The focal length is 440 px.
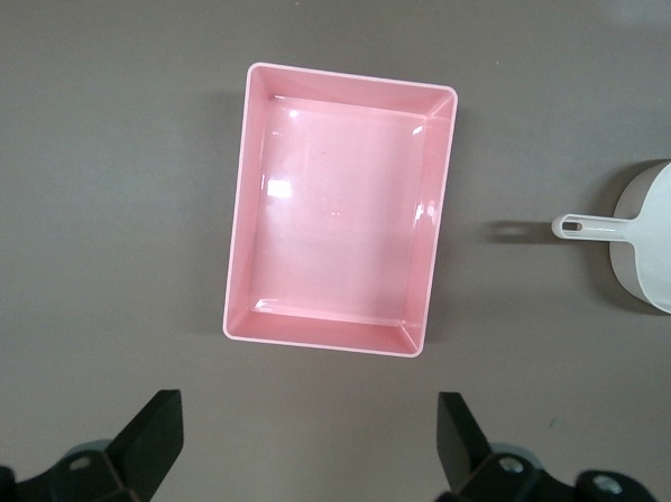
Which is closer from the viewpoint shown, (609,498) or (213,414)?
(609,498)

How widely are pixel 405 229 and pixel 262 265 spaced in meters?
0.207

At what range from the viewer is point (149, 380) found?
61.9 cm

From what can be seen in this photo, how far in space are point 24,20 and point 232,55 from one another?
0.272 metres

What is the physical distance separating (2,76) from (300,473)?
26.99 inches

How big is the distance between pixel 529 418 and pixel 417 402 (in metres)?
0.173

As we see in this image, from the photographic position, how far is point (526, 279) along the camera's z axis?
629 millimetres

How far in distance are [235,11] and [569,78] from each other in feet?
1.537

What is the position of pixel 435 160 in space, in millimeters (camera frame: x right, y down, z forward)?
(127, -115, 552)

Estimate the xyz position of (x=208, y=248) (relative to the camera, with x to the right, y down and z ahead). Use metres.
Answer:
(-0.177, -0.004, 0.605)

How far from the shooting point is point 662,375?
25.67 inches

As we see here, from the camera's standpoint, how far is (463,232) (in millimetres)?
618

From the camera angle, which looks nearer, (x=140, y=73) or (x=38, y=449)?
(x=140, y=73)

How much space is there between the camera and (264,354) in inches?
24.50

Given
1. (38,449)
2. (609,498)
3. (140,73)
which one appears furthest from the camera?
(38,449)

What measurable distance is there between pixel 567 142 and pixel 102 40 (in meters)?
0.651

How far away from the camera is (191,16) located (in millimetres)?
575

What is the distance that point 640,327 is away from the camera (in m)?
0.644

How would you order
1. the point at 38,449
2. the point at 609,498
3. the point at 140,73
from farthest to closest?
the point at 38,449
the point at 140,73
the point at 609,498

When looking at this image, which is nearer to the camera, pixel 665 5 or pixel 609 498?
pixel 609 498

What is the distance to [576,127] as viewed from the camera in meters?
0.611

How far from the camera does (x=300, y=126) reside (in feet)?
1.945

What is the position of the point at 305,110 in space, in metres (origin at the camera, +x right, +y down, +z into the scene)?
(-0.040, -0.191, 0.591)
